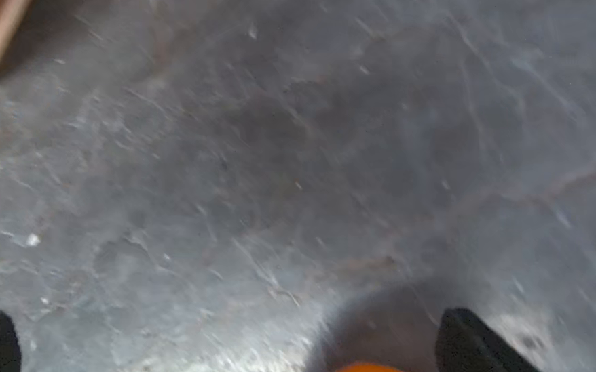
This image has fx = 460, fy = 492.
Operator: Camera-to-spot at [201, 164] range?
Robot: The spot at [201, 164] has a depth from the camera of 152 millimetres.
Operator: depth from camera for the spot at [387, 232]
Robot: The camera depth at the spot at [387, 232] is 148 millimetres.
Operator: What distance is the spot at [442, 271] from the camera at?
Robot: From the viewpoint of this photo, the spot at [442, 271] is 147 millimetres away.
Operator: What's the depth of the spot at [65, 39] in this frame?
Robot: The estimated depth of the spot at [65, 39] from the camera is 152 millimetres.
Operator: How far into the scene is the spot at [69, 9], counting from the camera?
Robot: In camera coordinates, the spot at [69, 9] has a depth of 149 millimetres.
